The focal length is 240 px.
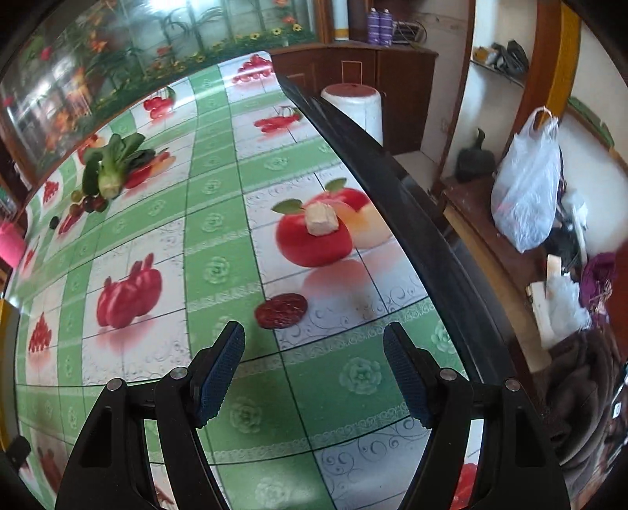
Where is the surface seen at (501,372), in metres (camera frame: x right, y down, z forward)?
(0.114, 0.067, 0.101)

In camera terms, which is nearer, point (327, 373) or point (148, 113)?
point (327, 373)

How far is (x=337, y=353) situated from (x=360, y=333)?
0.056ft

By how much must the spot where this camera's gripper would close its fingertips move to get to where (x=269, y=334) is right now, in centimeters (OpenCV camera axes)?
(-2.6, 0.6, 0.6)

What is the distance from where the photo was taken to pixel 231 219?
187 millimetres

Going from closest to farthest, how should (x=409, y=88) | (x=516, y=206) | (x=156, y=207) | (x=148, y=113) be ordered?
(x=156, y=207) < (x=148, y=113) < (x=516, y=206) < (x=409, y=88)

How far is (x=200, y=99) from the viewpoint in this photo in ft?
1.081

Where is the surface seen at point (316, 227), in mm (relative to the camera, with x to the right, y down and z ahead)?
(3, -23, 158)

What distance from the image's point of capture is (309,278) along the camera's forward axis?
15.2 centimetres

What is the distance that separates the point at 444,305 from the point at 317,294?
79 millimetres

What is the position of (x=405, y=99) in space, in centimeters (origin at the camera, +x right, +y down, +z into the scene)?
(51.0, -88.9, 103.2)

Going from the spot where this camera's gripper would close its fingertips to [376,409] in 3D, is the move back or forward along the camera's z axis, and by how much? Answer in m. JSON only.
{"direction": "back", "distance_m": 0.022}

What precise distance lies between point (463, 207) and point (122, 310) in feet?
2.849

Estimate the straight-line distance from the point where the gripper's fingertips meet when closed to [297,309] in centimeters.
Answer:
1.8

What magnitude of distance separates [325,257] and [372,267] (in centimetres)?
3.1

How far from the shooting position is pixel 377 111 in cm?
87.7

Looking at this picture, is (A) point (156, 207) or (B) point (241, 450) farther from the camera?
(A) point (156, 207)

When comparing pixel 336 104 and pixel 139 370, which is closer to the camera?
pixel 139 370

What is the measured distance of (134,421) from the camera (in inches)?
2.07

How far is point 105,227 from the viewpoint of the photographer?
0.686ft

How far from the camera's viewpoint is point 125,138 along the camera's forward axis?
0.793 feet

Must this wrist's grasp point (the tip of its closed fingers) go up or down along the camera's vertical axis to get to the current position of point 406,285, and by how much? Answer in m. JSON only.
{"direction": "up", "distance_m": 0.022}

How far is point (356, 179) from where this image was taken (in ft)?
0.638

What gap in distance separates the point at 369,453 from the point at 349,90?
45.81 inches

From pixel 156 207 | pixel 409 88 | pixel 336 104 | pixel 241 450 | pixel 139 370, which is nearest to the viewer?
pixel 241 450

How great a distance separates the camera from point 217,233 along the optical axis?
0.181m

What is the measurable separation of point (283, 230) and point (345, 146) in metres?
0.114
